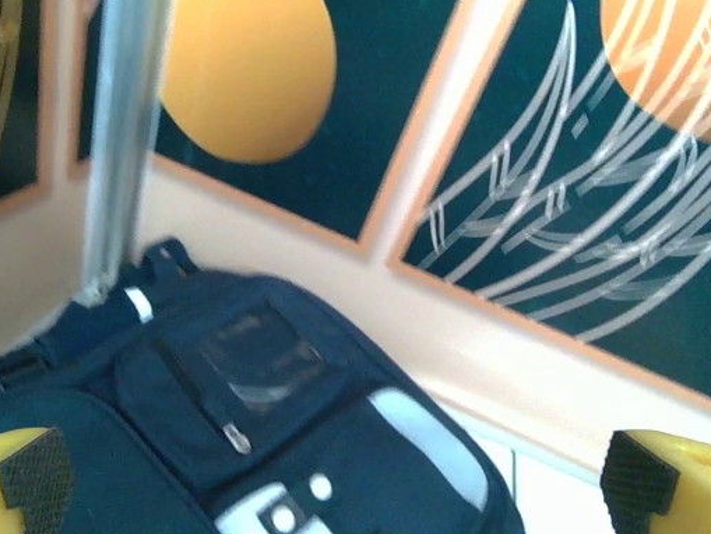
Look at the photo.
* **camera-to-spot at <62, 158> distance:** 433 millimeters
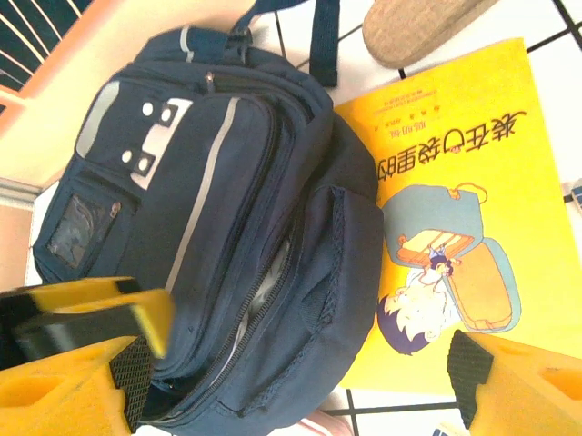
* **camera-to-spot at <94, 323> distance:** 170 millimeters
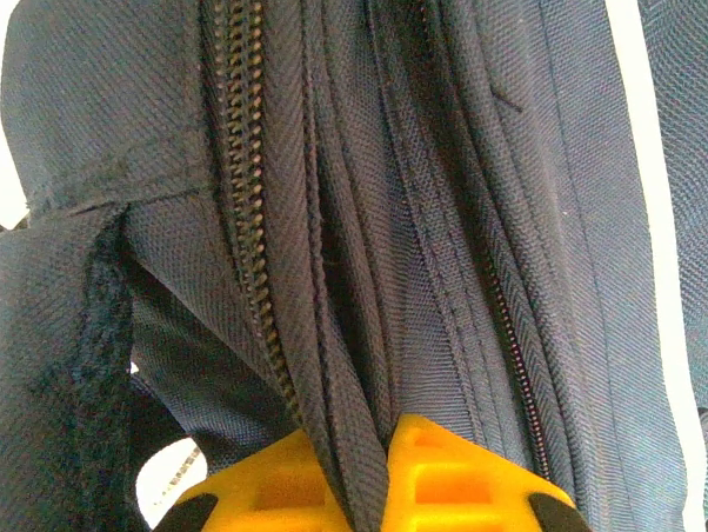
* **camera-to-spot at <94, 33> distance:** 67 millimeters
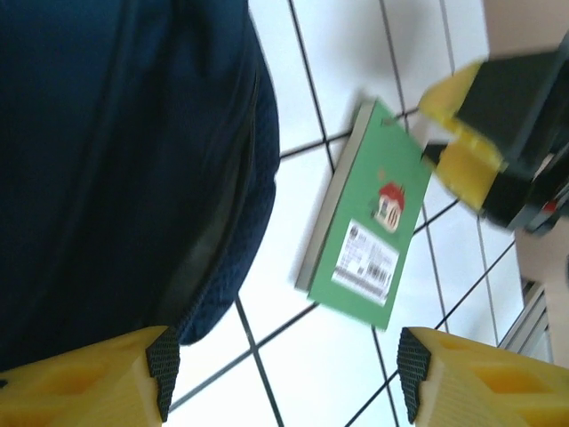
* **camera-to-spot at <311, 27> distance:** 233 millimeters
